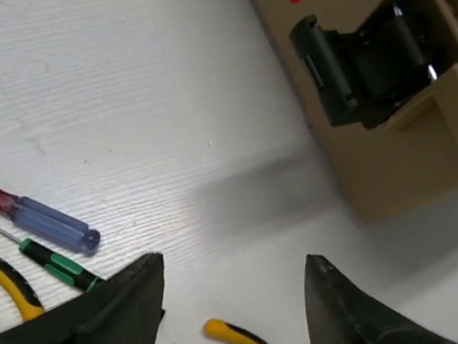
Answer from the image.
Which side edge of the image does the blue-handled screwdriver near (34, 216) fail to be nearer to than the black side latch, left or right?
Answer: Right.
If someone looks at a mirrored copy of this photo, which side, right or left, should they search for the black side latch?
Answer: Left.
